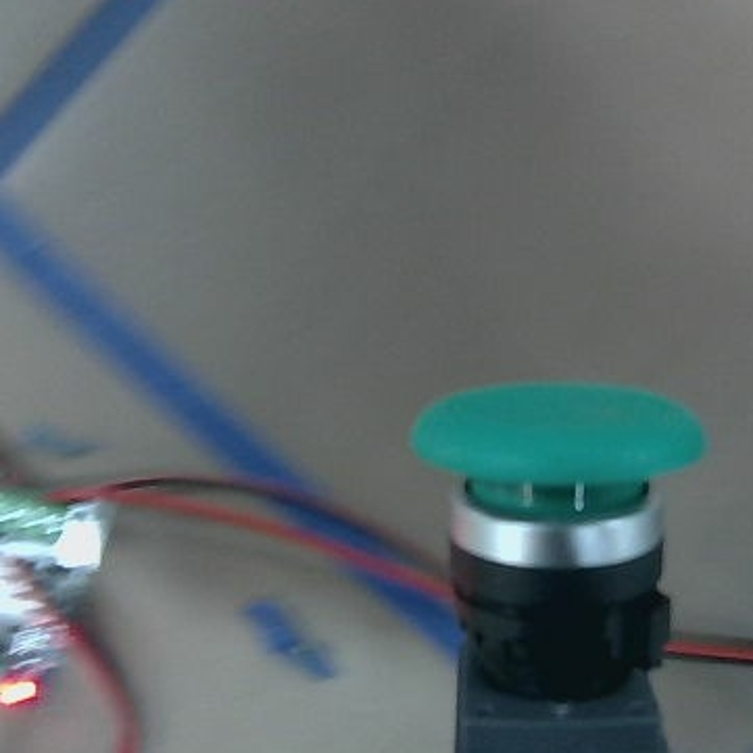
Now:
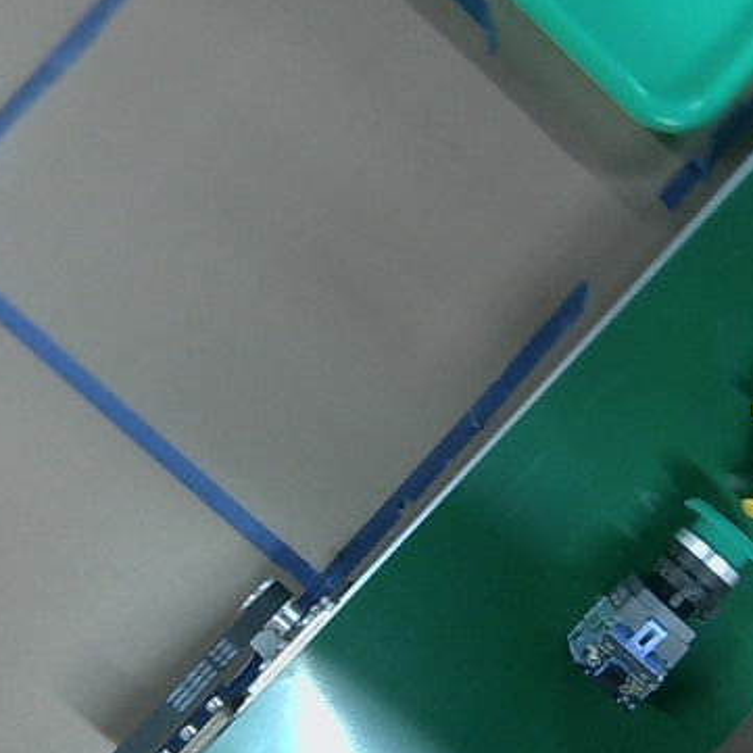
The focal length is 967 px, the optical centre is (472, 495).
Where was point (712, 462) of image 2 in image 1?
out of view
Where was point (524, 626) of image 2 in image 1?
out of view
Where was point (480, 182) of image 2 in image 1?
out of view
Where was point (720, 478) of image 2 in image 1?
out of view
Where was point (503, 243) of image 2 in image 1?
out of view
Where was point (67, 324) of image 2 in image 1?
out of view
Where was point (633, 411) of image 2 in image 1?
out of view
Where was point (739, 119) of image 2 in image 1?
out of view
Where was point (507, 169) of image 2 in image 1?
out of view
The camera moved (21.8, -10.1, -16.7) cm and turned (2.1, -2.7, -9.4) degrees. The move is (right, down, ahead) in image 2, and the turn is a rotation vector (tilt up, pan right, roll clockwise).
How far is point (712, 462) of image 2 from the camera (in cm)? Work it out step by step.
Match in image 1: out of view, so can't triangulate
Depth ≈ 37.8 cm
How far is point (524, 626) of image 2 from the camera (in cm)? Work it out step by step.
Match in image 1: out of view, so can't triangulate
Depth ≈ 37.6 cm
